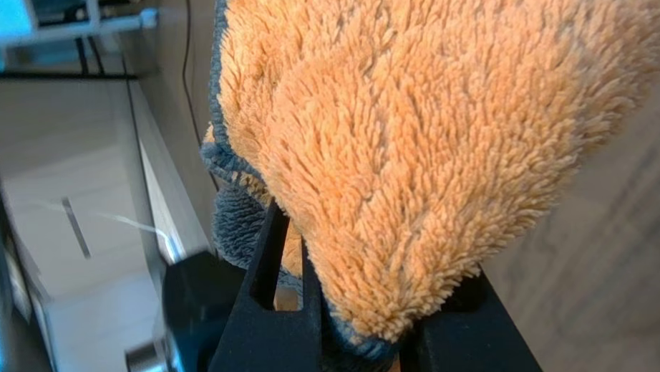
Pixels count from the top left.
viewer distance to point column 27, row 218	2.06 m
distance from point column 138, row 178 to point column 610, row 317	2.16 m
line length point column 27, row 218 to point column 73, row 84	0.75 m
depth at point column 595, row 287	0.30 m
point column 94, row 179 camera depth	2.06 m
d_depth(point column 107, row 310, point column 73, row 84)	0.67 m
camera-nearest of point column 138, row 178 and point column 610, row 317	point column 610, row 317
